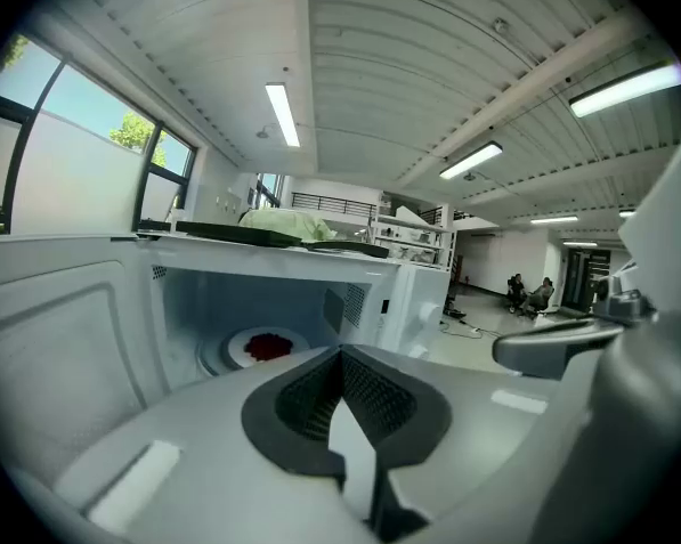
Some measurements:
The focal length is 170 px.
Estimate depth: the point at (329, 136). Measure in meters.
2.26
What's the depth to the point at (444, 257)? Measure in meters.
3.77
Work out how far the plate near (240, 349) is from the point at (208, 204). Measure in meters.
3.22
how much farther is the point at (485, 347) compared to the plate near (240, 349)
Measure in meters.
1.62
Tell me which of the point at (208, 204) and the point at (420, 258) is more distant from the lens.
point at (420, 258)
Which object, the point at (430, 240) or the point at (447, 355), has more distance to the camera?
point at (430, 240)
